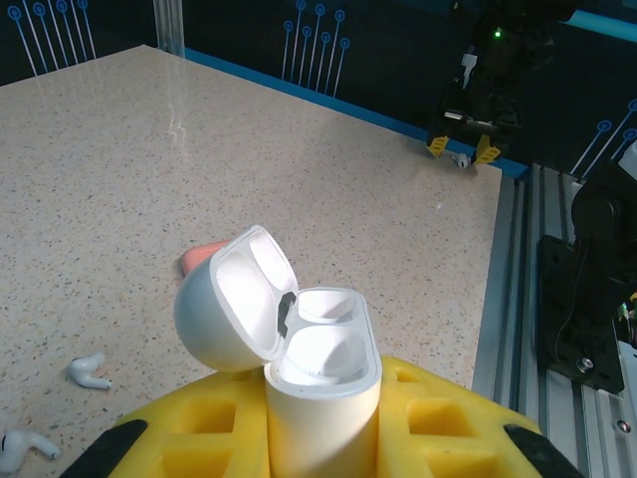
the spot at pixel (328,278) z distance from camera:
0.38 metres
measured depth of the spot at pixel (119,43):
0.70 metres
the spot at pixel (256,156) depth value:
0.52 metres
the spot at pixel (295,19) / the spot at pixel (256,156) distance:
0.32 metres
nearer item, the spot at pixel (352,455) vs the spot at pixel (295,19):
the spot at pixel (352,455)
